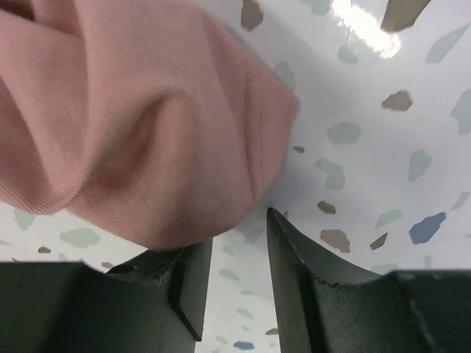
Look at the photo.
Prompt: Do you know how far the fingertips are from the pink cloth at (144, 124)? A rough figure will do.
Response: 78 millimetres

